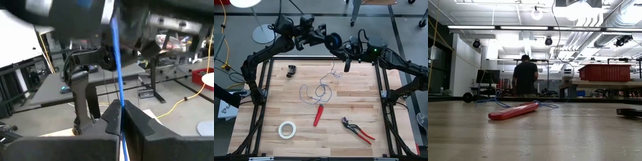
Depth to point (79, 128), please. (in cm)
About 62 centimetres.
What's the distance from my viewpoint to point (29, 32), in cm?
About 269 centimetres.
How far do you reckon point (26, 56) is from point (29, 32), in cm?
About 46 centimetres.
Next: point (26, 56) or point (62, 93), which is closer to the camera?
Point (62, 93).
